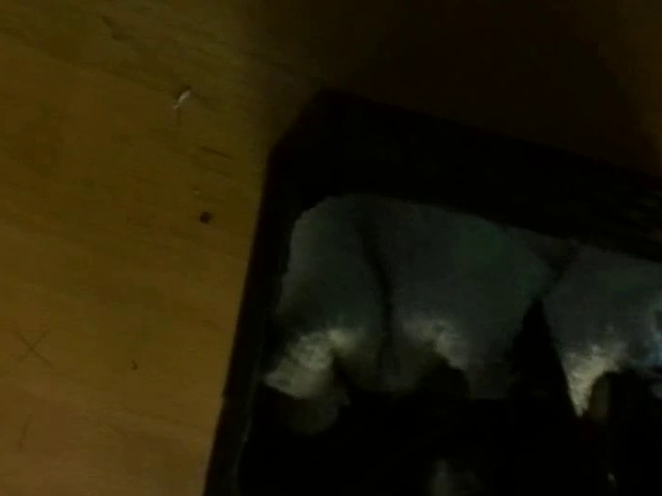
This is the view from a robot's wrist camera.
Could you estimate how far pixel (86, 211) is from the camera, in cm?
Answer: From where the picture was taken, pixel (86, 211) is about 26.3 centimeters away.
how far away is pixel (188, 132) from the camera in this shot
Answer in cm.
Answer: Pixel (188, 132) lies at roughly 25.2 centimeters from the camera.
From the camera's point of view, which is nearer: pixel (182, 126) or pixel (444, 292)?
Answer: Of pixel (182, 126) and pixel (444, 292), the lower depth value goes to pixel (444, 292).
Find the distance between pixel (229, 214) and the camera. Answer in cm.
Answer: Looking through the camera, pixel (229, 214) is about 26.1 centimeters away.
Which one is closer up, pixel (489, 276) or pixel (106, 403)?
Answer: Checking pixel (489, 276) against pixel (106, 403), the one with less depth is pixel (489, 276).
